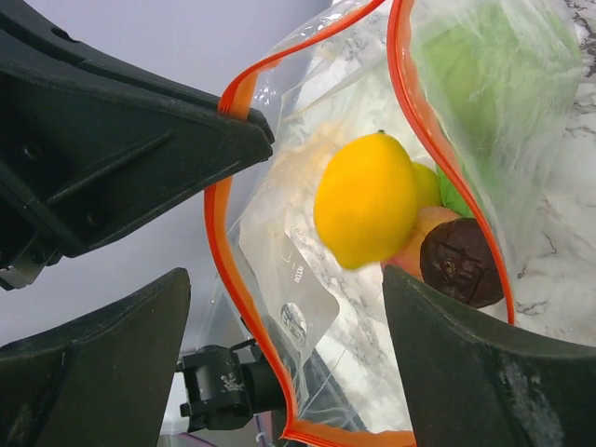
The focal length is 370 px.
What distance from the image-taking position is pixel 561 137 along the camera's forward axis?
0.832 feet

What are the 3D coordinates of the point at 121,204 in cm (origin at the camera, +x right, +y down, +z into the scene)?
(-6.8, -0.8, 13.8)

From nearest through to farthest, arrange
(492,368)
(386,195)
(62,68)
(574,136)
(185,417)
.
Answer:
(492,368) < (62,68) < (386,195) < (574,136) < (185,417)

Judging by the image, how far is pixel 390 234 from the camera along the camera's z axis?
221 millimetres

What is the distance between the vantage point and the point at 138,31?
0.459 meters

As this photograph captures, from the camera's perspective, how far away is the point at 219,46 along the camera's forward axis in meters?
0.509

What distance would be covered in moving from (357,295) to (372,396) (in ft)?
0.339

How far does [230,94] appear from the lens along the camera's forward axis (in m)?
0.130

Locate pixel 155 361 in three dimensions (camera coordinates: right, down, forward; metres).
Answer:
(-0.043, 0.041, 0.108)

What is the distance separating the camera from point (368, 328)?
0.388 meters

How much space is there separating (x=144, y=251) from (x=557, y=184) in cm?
59.0

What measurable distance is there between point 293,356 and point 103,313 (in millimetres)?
418

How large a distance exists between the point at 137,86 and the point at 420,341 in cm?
12.4

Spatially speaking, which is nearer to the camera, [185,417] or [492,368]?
[492,368]

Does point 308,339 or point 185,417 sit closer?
point 185,417

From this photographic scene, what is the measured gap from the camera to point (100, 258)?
598 mm

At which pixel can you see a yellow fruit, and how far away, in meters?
(365, 198), 0.219 meters

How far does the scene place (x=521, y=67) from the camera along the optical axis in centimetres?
26.7
